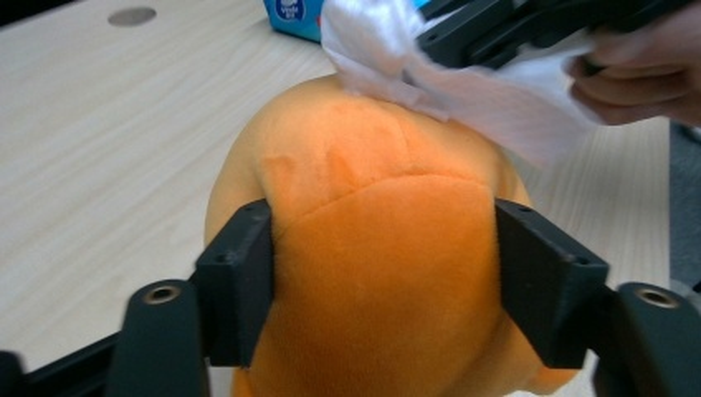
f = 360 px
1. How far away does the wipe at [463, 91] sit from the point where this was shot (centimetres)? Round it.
11cm
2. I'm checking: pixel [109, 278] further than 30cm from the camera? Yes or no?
no
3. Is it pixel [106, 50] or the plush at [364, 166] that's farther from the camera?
pixel [106, 50]
